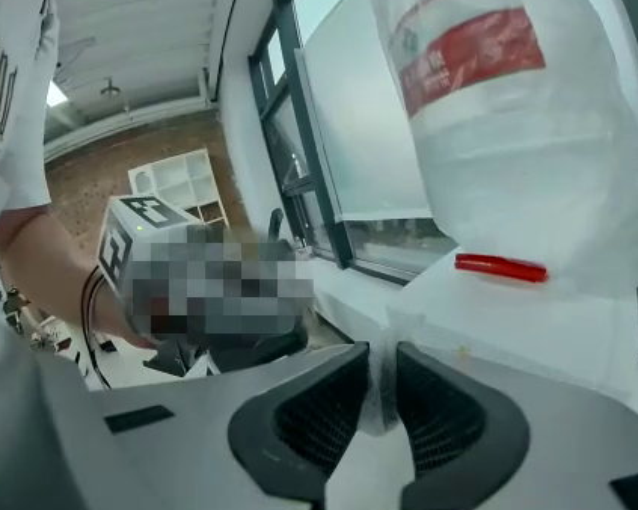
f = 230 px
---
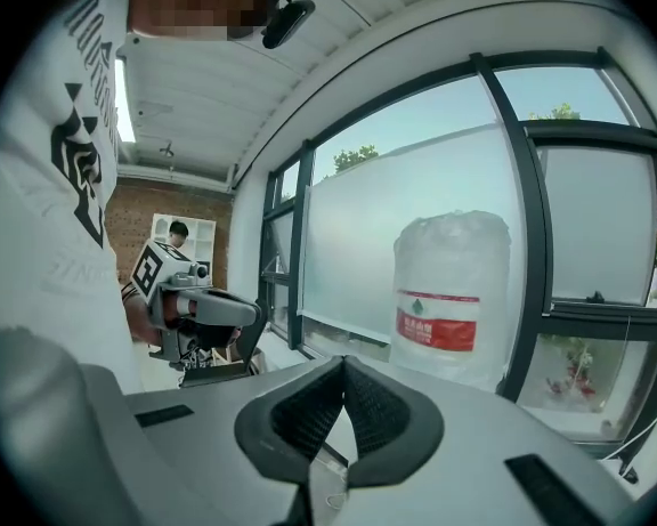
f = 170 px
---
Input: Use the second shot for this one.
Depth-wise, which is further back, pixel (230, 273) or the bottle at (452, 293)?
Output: pixel (230, 273)
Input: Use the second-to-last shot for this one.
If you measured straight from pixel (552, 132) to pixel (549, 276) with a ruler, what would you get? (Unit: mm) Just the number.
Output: 133
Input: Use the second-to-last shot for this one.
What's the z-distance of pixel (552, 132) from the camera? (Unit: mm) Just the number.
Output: 92
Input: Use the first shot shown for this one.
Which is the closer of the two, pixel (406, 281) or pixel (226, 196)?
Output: pixel (406, 281)
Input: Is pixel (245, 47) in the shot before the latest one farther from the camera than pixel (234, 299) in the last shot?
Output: Yes.
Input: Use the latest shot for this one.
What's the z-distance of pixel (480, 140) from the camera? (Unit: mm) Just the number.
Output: 595
